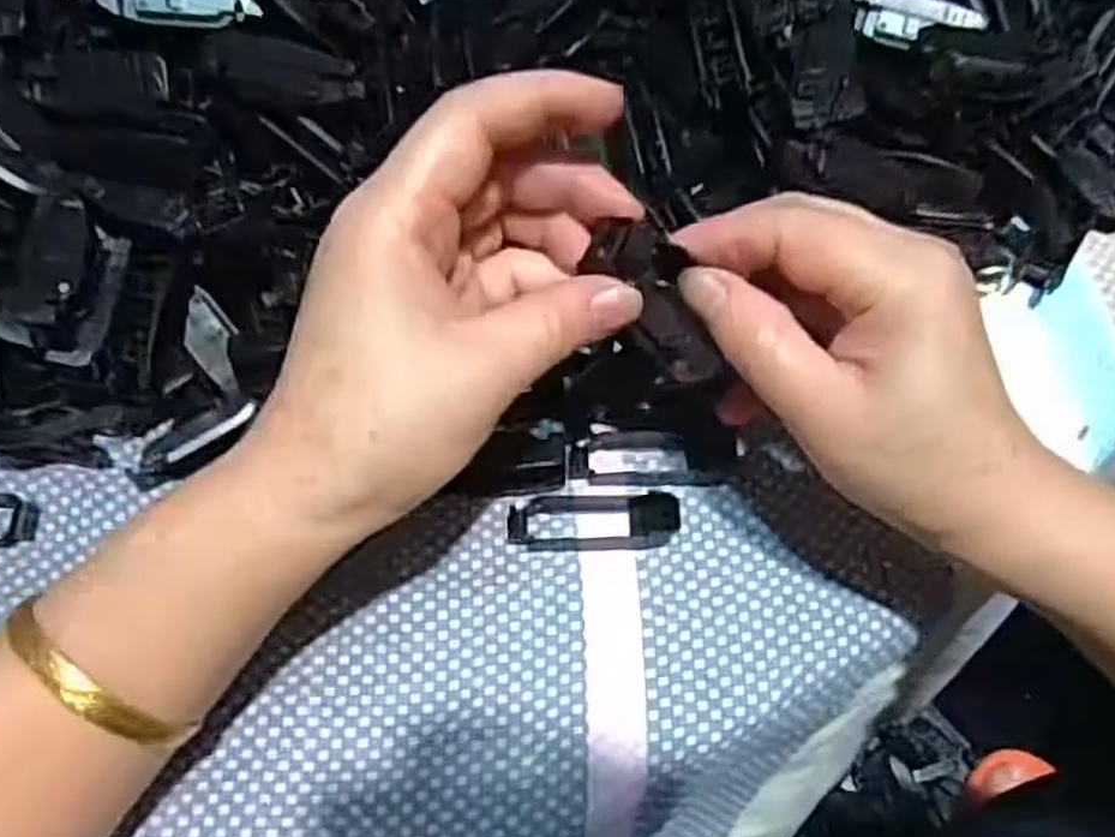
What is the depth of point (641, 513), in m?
0.32
